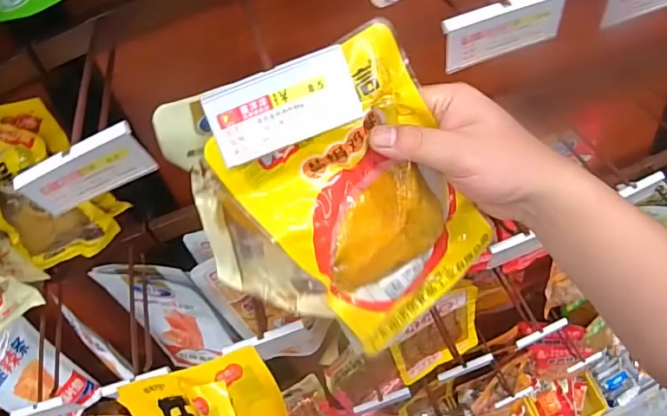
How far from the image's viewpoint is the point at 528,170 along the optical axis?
0.323 meters

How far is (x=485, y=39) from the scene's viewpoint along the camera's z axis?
0.307 metres

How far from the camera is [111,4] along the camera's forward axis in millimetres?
421

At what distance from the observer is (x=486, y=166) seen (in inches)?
12.66

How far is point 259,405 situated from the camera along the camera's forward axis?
1.220 ft

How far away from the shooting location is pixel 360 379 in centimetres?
88.2

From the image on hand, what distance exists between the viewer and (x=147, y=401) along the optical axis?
0.408 metres

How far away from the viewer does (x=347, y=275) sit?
0.343m

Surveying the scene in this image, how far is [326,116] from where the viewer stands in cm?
29.4
